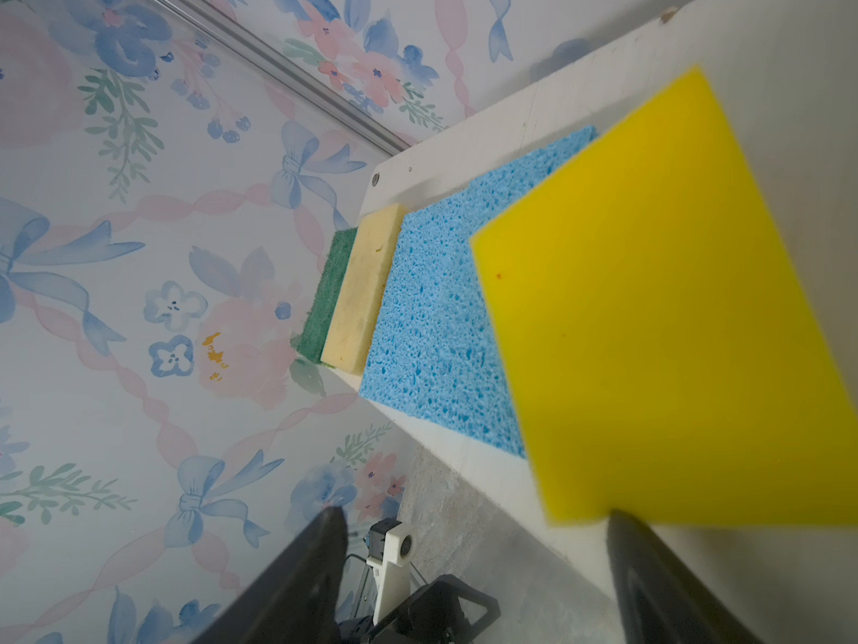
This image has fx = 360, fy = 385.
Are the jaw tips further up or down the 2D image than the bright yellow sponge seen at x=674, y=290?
down

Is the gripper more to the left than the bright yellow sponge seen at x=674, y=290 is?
yes

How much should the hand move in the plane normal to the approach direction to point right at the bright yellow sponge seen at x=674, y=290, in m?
0.050 meters right; 0.054 meters up

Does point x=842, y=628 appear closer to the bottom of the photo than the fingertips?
yes

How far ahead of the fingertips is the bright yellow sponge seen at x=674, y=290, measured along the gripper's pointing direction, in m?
0.020 meters

